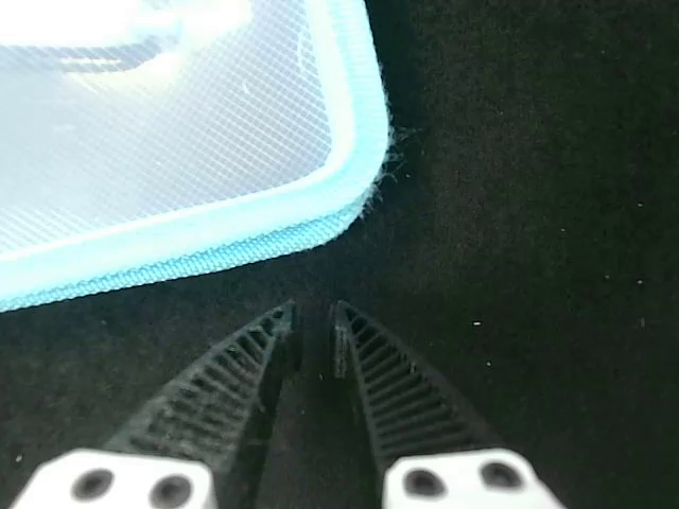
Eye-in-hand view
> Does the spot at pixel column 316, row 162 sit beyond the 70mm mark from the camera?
yes
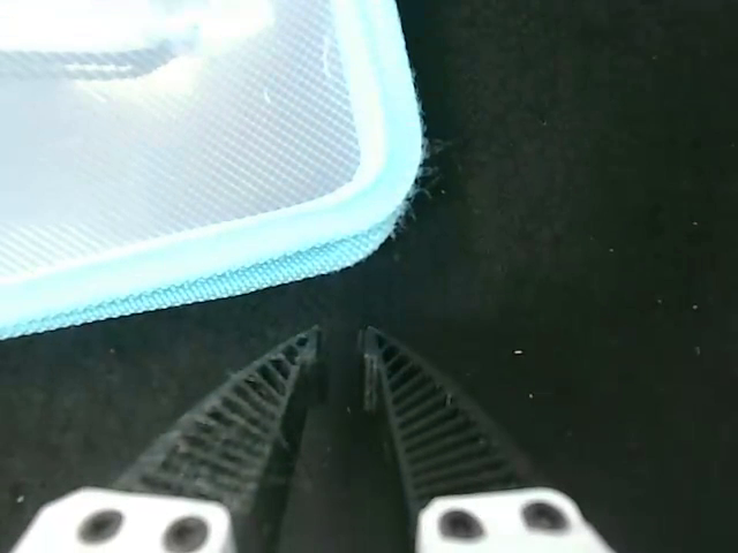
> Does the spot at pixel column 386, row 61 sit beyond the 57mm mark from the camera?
yes
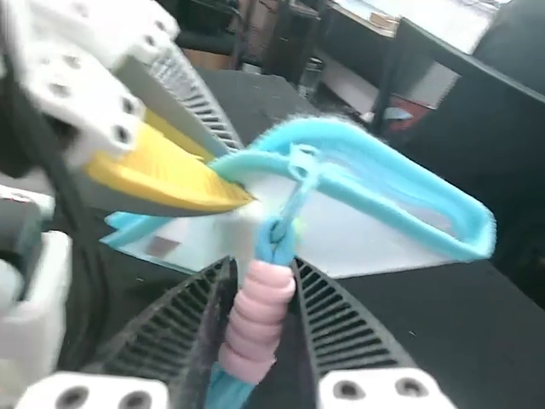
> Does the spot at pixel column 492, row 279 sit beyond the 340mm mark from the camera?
yes
